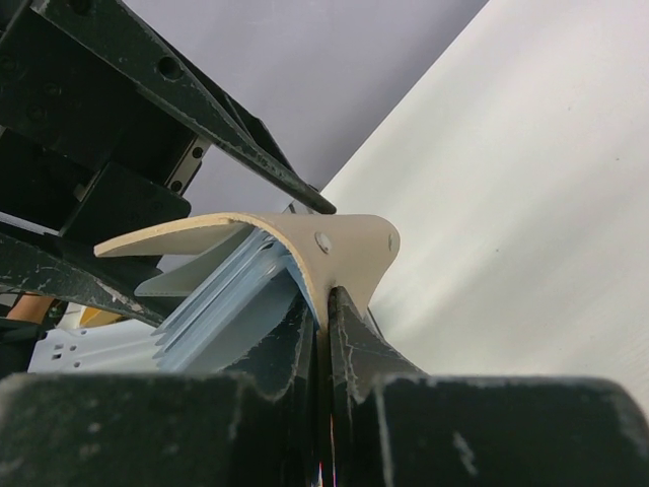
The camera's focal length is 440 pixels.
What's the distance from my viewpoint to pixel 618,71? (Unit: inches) 15.7 inches
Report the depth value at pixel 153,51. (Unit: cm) 15.5 centimeters
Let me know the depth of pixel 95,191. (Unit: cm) 18.0 centimeters
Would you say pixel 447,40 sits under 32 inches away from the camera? Yes
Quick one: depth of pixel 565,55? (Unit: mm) 449 millimeters
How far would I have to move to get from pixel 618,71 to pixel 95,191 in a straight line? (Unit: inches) 17.5 inches
